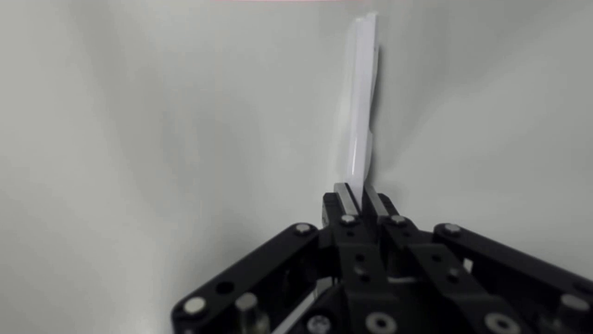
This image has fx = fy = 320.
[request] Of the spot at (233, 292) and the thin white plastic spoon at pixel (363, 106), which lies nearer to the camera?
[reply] spot at (233, 292)
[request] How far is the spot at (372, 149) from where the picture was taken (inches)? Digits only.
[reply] 6.7
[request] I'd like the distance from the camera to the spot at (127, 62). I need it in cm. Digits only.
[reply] 15.4
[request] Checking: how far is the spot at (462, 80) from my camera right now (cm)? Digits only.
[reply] 16.3
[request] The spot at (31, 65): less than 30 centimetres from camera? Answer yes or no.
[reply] yes
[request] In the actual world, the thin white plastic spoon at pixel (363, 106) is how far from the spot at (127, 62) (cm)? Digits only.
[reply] 11.7
